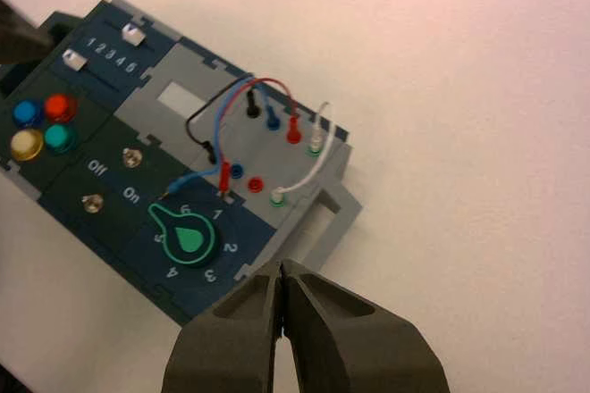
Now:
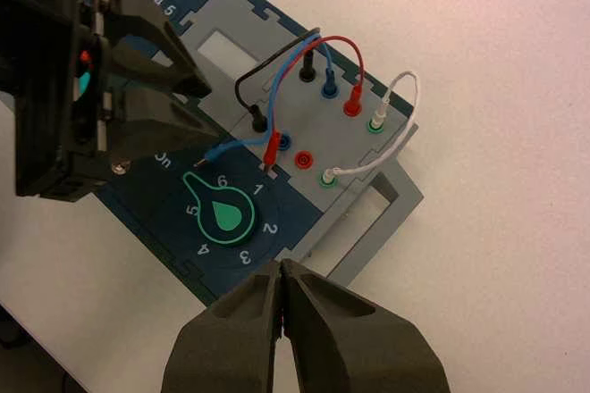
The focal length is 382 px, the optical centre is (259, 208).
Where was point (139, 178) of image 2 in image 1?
[111, 214]
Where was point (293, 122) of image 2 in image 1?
[244, 153]
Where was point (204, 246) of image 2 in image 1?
[172, 270]
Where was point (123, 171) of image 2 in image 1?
[96, 209]
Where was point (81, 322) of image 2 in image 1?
[65, 358]
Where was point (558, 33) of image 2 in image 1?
[470, 60]
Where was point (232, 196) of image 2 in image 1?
[193, 222]
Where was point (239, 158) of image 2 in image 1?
[198, 188]
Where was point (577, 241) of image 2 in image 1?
[510, 236]
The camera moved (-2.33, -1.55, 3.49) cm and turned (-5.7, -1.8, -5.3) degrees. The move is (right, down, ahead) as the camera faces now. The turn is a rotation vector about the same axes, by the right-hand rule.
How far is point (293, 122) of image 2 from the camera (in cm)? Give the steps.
Same point in image 1: (244, 153)
Lens distortion: small
With the camera's turn undone = (244, 153) rotated by (5.7, 1.8, 5.3) degrees = (263, 113)
Parallax in x = 263 - 293 = -30 px
Pixels from centre = 263 - 259 = 4 px
Depth = (focal length * move right - pixels from centre * move ahead) / parallax = (382 * (-2.33) - 4 * 3.49) / (-30) = (-890.06 - 13.96) / (-30) = -904.02 / (-30) = 30.1 cm
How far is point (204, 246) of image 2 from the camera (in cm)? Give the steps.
Same point in image 1: (172, 270)
Lens distortion: small
With the camera's turn undone = (172, 270) rotated by (5.7, 1.8, 5.3) degrees = (182, 224)
Parallax in x = 182 - 204 = -22 px
Pixels from centre = 182 - 259 = -77 px
Depth = (focal length * move right - pixels from centre * move ahead) / parallax = (382 * (-2.33) - (-77) * 3.49) / (-22) = (-890.06 - (-268.73)) / (-22) = -621.33 / (-22) = 28.2 cm
